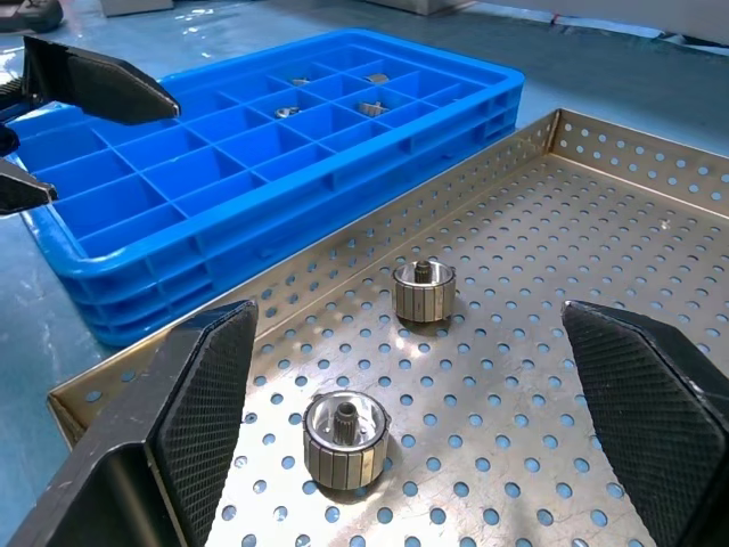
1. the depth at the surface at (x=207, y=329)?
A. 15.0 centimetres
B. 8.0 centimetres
B
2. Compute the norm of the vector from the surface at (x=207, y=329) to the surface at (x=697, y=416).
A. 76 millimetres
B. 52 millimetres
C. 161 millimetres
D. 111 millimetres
A
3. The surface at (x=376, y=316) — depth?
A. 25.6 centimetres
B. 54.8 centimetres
A
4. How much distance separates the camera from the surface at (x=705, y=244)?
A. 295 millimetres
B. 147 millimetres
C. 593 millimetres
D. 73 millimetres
A
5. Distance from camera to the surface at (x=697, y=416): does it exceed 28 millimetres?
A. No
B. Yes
B
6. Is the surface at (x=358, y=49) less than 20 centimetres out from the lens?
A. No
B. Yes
A
